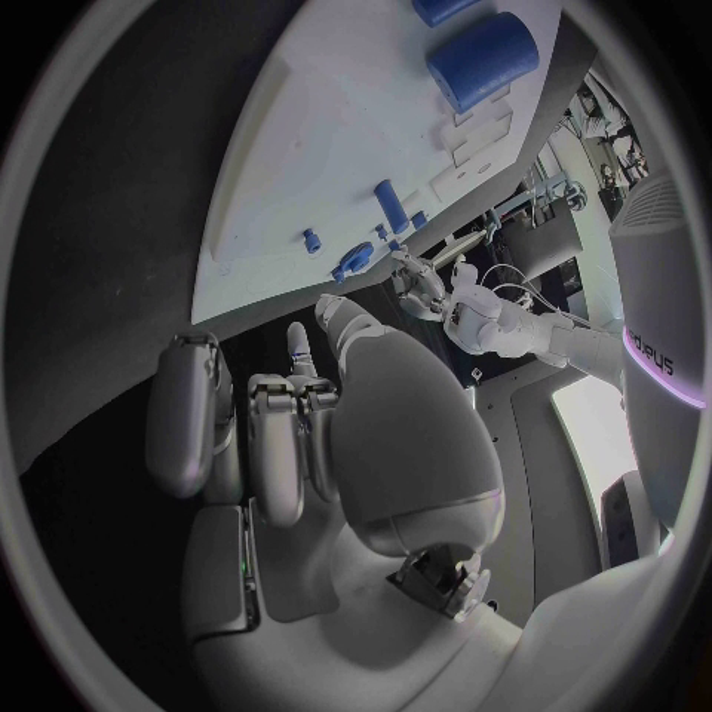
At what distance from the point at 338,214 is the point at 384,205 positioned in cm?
3.9

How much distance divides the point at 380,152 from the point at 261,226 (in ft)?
0.300

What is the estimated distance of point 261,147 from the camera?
6.3cm

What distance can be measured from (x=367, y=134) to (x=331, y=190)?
0.040m

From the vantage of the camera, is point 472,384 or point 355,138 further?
point 472,384

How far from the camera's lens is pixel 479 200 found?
1.278ft

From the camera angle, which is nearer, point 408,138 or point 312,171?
point 312,171

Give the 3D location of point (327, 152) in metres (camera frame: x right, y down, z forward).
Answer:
(-0.013, -0.090, 0.088)

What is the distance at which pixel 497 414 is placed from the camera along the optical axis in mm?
2714

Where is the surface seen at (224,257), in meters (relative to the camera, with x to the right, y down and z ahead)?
(-0.082, -0.051, 0.109)

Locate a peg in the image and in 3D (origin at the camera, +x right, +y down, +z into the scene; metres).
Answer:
[390,198], at (0.033, -0.104, 0.143)

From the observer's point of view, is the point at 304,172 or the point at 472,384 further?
the point at 472,384

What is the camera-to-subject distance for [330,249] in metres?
0.232

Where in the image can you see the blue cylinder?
[482, 61]

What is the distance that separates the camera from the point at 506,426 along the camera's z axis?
7.957 ft

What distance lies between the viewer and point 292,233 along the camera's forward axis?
140 millimetres

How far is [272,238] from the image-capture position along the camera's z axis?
12.8 cm

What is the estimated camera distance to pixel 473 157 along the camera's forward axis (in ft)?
0.527

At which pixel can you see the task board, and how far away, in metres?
(327, 149), 0.086 metres

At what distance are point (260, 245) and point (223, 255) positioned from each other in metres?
0.028
